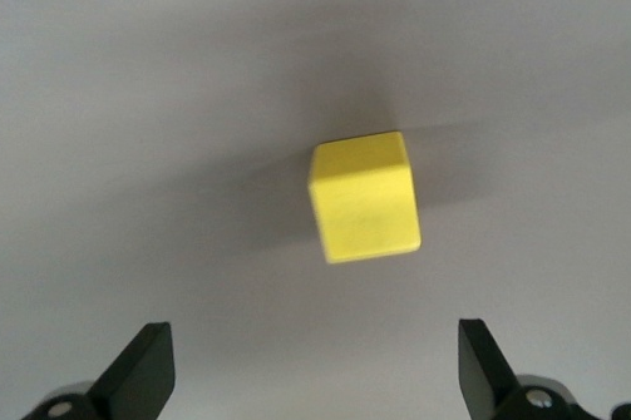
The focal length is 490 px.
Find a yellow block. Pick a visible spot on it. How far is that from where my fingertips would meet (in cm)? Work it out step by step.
Where the fingertips would meet: pixel (316, 329), depth ≈ 16.4 cm
Yellow block: pixel (366, 197), depth ≈ 24.4 cm
Forward = object depth - fingertip depth = 24.4 - 16.4 = 8.0 cm
Right of the fingertips ≈ 2.0 cm
Down from the fingertips ≈ -3.7 cm
Total distance = √(forward² + right² + down²) = √(8.0² + 2.0² + (-3.7)²) = 9.0 cm
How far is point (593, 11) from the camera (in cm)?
25.7
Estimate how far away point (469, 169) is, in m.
0.294
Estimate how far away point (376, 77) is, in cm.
27.3
